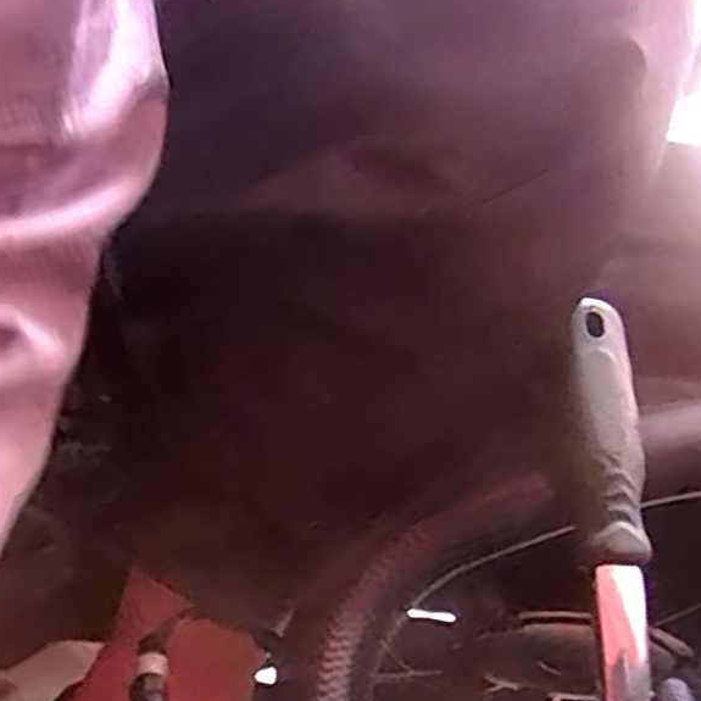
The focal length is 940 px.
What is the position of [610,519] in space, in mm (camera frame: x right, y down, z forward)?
(97, 63, 341)

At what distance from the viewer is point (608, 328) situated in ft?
1.219

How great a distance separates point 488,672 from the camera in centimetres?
60.1

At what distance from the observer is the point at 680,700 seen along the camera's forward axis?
32.4cm

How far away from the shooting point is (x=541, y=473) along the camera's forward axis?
37.1 cm

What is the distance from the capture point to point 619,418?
14.03 inches

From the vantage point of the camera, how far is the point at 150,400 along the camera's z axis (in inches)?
17.71

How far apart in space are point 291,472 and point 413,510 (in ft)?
0.206

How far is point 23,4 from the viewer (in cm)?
19.1

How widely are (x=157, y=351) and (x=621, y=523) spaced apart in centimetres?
23.1

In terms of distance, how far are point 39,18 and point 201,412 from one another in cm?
27.0

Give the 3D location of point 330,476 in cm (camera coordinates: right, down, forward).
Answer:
(-0.8, 5.8, 42.6)

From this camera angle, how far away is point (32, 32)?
0.196m

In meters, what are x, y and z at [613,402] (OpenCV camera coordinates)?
(0.102, 0.021, 0.358)

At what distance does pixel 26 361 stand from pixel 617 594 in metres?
0.223

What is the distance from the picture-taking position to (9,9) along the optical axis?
18.9 centimetres

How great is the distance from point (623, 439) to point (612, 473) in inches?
0.58
